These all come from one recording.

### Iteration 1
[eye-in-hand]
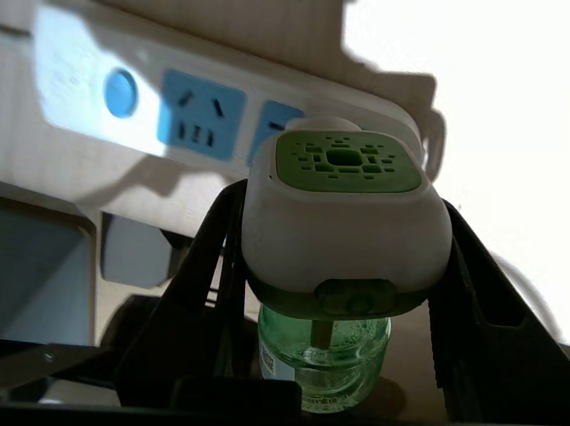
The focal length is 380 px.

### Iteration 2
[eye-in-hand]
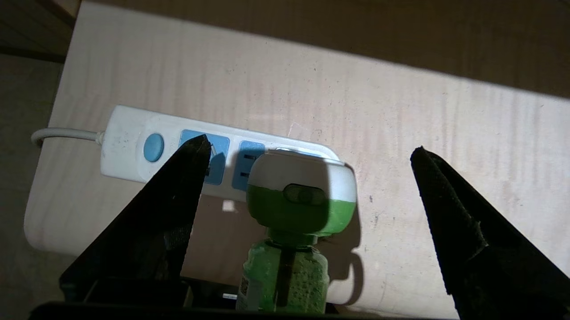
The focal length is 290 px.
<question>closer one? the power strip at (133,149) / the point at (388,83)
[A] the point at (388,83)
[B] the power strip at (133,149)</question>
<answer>[B]</answer>
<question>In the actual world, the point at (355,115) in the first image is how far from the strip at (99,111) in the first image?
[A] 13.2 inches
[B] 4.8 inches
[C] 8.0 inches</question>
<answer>[B]</answer>
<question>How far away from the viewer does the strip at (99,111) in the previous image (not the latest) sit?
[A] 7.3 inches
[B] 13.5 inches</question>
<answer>[A]</answer>
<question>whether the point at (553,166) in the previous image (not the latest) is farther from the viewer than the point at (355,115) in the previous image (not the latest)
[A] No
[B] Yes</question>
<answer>[B]</answer>
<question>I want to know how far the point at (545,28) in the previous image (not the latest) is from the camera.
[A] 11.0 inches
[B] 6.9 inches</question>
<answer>[B]</answer>
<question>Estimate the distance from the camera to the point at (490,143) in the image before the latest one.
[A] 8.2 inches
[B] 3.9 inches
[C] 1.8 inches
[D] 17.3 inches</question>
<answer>[A]</answer>
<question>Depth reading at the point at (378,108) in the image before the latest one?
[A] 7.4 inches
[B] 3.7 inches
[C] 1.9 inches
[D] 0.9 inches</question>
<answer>[A]</answer>
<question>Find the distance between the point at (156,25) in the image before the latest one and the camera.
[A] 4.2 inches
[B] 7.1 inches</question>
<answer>[B]</answer>
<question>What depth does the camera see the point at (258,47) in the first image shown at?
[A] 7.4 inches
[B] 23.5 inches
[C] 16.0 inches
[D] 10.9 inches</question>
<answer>[A]</answer>
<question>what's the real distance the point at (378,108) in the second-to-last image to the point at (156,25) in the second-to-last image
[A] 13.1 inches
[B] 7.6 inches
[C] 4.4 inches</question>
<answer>[C]</answer>
